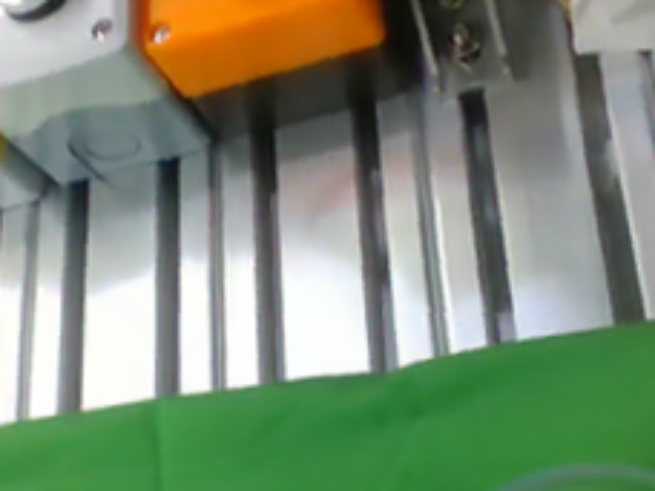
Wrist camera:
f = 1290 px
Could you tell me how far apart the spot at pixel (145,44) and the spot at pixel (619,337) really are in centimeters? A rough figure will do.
Somewhere around 18 centimetres.
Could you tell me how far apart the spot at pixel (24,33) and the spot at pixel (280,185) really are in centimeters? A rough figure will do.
Somewhere around 11 centimetres.
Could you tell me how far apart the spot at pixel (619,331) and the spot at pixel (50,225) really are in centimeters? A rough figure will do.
Somewhere around 22 centimetres.
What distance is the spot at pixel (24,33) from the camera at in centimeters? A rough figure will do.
45 centimetres or so.
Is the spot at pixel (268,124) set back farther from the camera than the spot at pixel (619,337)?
yes
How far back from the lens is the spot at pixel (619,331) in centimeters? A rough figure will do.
Roughly 40 centimetres.
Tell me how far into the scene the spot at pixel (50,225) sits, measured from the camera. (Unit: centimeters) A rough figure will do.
Its depth is about 50 centimetres.
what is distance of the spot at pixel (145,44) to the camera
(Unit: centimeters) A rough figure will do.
44 centimetres, roughly.
